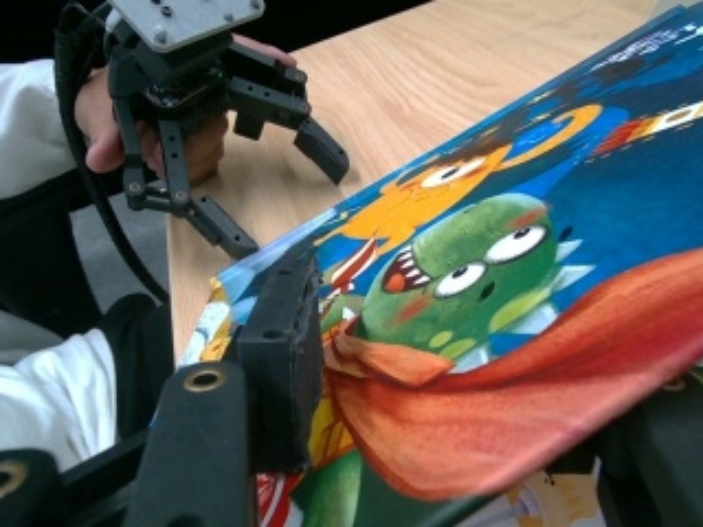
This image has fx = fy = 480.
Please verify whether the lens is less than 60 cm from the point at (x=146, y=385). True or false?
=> True
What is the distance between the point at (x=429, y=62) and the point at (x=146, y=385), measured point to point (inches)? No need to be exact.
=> Approx. 13 in
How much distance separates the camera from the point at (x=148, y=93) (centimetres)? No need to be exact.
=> Approx. 25 cm
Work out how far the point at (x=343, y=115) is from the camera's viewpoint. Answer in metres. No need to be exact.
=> Approx. 0.38 m
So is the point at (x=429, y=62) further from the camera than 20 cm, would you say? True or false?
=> True
